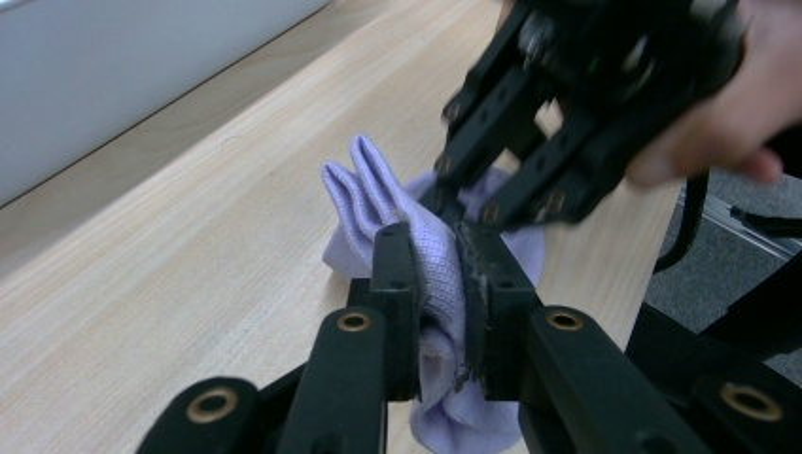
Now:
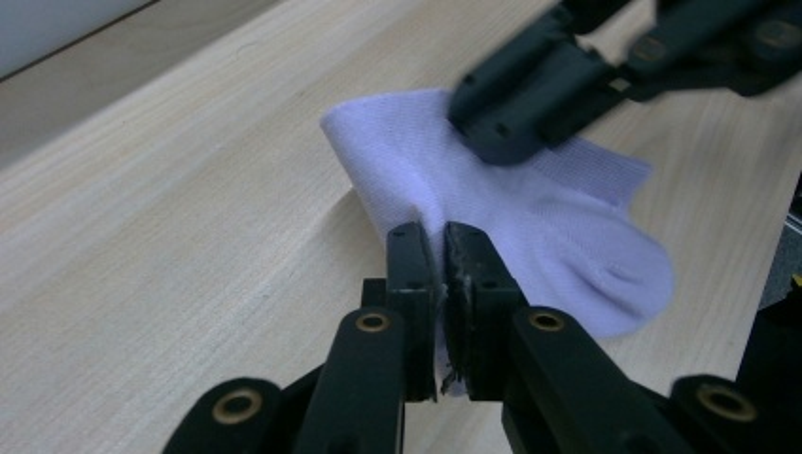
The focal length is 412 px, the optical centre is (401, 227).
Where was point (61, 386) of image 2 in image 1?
[95, 405]
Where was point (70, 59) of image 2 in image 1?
[96, 160]
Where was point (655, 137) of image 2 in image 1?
hidden
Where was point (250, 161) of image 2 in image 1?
[233, 229]
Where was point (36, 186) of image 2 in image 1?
[73, 258]
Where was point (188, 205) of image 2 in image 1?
[186, 265]
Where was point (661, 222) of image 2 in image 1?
[559, 254]
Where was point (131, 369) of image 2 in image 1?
[146, 390]
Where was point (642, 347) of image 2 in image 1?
hidden
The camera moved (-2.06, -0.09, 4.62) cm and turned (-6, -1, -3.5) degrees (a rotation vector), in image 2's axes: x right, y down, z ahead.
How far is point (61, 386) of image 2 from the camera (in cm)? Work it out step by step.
In image 1: (95, 405)
Lens distortion: small
With the camera's turn undone = (95, 405) rotated by (6, 1, 3.5) degrees = (108, 336)
Parallax in y = 336 − 386 = -50 px
Pixels from centre = 336 − 227 = 109 px
Depth = (focal length × move down − pixels from centre × move ahead) / parallax = (412 × (-0.09) − 109 × 4.62) / (-50) = (-37.08 − 503.58) / (-50) = -540.66 / (-50) = 10.8 cm
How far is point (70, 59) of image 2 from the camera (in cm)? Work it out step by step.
In image 1: (96, 160)
Lens distortion: small
With the camera's turn undone = (96, 160) rotated by (6, 1, 3.5) degrees = (106, 97)
Parallax in y = 97 − 59 = 38 px
Pixels from centre = 97 − 227 = -130 px
Depth = (focal length × move down − pixels from centre × move ahead) / parallax = (412 × (-0.09) − (-130) × 4.62) / 38 = (-37.08 − (-600.6)) / 38 = 563.52 / 38 = 14.8 cm
